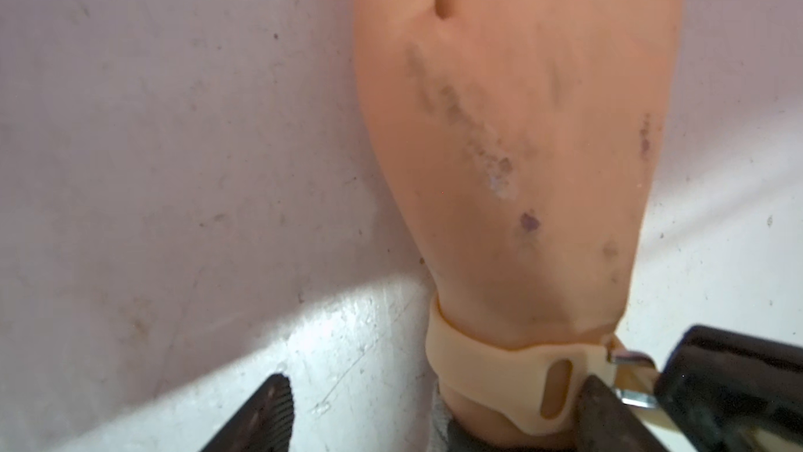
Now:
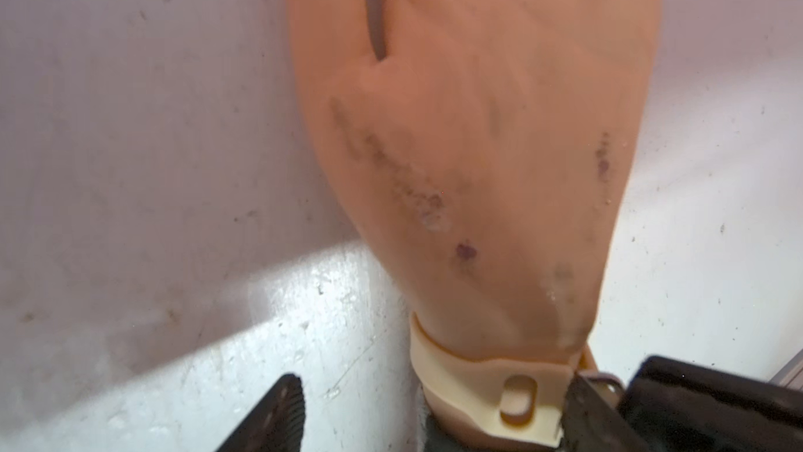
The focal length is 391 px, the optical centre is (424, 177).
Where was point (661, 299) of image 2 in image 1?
[699, 302]
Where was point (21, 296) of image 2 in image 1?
out of view
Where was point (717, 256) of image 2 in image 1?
[766, 253]
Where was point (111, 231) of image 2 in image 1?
[67, 239]
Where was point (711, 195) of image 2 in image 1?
[754, 184]
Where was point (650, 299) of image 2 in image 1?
[687, 302]
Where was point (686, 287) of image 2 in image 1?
[729, 288]
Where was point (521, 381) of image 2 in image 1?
moved
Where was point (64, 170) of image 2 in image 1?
[12, 177]
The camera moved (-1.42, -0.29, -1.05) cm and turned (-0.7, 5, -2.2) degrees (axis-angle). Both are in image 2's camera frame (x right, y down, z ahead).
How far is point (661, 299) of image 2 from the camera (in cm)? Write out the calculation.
In image 1: (699, 302)
Lens distortion: small, but non-square pixels can throw off triangulation
Depth: about 22.2 cm
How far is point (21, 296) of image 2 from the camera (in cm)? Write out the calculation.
In image 1: out of view, so can't triangulate
Depth: about 8.3 cm
